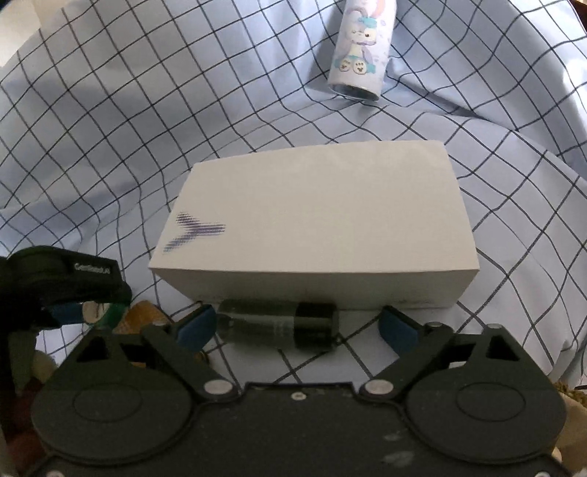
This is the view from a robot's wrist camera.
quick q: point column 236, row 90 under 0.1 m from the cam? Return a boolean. False
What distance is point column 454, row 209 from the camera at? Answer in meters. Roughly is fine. 0.12 m
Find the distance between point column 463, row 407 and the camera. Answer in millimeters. 43 mm
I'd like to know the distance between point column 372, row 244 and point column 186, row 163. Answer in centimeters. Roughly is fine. 25 cm
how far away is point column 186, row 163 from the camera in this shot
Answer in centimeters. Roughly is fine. 29 cm
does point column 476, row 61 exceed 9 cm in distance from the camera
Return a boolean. True
